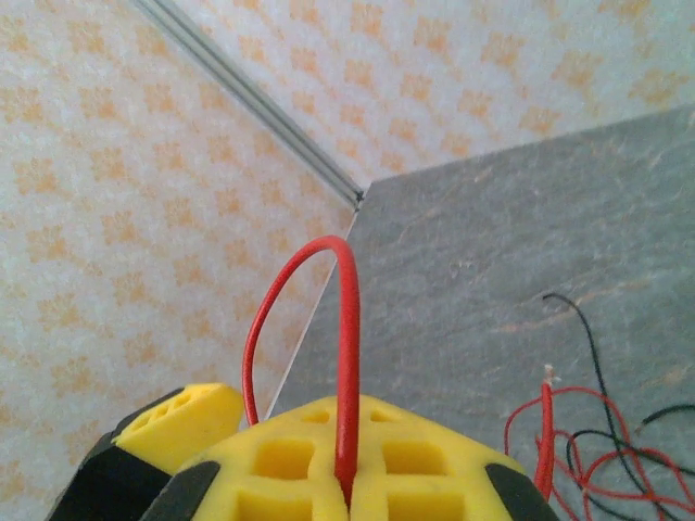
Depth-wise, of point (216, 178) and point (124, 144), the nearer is point (124, 144).
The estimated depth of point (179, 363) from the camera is 69.1 cm.
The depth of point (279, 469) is 7.2 cm.
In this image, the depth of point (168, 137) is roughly 69.6 cm.
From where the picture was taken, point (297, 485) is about 5.9 cm away.
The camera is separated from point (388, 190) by 84.4 cm.
